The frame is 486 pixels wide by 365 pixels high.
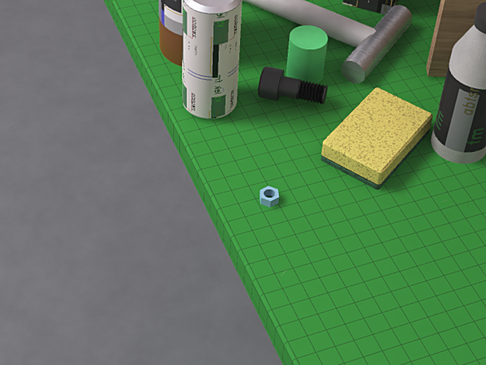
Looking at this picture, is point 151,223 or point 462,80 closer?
point 462,80

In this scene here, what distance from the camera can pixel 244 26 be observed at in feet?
3.660

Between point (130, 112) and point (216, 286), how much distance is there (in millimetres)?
462

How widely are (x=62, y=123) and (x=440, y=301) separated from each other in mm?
1300

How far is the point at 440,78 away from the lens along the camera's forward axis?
107.1cm

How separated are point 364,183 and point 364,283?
11.6 cm

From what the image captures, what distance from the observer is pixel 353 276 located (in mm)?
890

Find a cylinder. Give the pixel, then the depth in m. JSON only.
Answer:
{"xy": [307, 53], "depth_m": 1.023}

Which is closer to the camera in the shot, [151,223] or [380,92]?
[380,92]

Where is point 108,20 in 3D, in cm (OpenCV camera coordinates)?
(-29.1, -35.0, 227.6)

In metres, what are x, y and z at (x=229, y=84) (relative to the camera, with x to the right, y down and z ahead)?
(-0.012, -0.092, 0.987)

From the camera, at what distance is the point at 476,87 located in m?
0.920

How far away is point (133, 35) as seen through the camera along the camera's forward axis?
43.20 inches

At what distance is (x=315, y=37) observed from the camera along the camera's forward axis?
1.032 m

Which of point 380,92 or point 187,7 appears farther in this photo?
point 380,92

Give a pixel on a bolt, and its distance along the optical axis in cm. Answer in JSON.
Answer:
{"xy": [288, 87], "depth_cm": 101.9}

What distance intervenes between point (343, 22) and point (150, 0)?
0.213 meters

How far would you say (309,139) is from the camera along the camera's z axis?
100.2 cm

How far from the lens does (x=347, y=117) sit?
989mm
